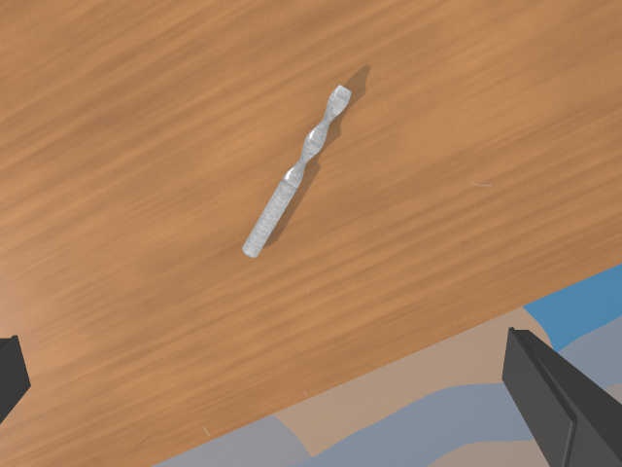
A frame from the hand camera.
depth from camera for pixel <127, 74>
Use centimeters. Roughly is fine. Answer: ~19 cm.
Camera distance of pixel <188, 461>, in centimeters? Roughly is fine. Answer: ~25 cm.
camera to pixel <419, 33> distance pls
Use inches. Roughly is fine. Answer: ~7 in.
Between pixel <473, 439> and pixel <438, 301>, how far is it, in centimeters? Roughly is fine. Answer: ~8 cm.
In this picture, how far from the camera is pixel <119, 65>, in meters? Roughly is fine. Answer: ~0.19 m.
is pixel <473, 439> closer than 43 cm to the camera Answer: Yes.
